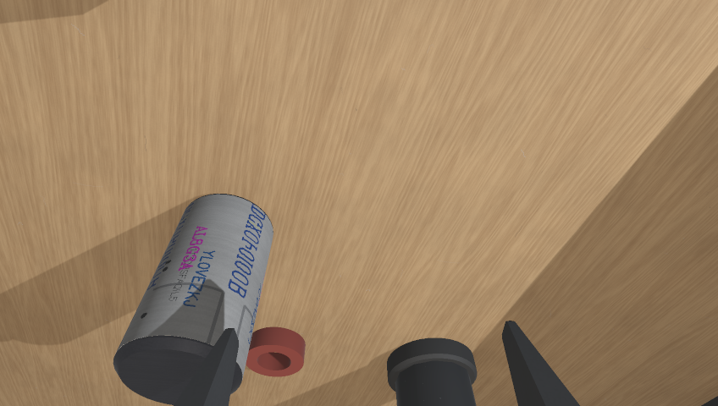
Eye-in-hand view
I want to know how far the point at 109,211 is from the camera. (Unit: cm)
30.8
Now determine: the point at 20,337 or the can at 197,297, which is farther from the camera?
point at 20,337
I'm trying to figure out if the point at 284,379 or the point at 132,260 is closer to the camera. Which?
point at 132,260
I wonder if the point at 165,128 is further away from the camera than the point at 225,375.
yes
